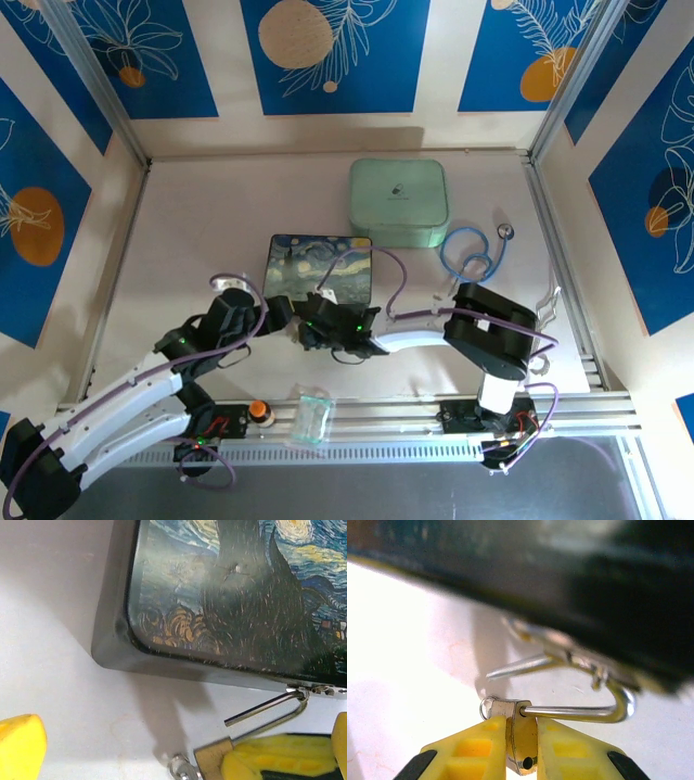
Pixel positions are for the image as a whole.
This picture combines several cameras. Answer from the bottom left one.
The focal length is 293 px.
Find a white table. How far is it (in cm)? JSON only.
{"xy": [35, 591], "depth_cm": 18.0}
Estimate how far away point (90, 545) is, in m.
0.202
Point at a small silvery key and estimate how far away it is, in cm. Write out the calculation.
Location: (183, 771)
Endpoints: (175, 779), (191, 763)
Size in pixels = sqrt((191 - 175)**2 + (779 - 763)**2) = 23 px
Actual size ~ 1.4 cm
Depth = focal length * actual size / size in pixels = 293 * 1.4 / 23 = 17.8 cm
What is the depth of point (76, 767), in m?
0.168
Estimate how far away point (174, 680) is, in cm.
20.7
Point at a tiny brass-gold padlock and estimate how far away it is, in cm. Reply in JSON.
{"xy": [212, 765], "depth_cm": 17.1}
